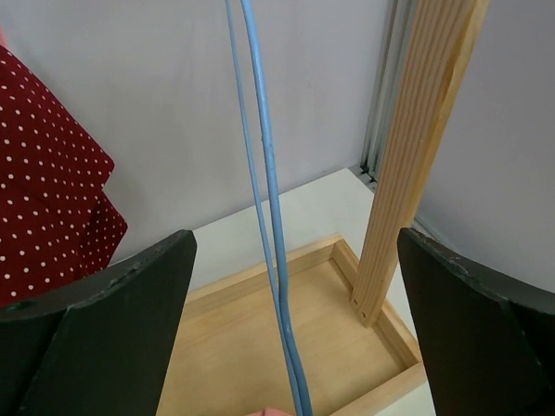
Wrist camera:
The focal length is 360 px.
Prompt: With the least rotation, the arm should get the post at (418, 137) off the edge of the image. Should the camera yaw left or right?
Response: left

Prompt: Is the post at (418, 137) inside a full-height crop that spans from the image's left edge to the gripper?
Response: no

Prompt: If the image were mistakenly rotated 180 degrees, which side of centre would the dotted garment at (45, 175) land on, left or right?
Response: right

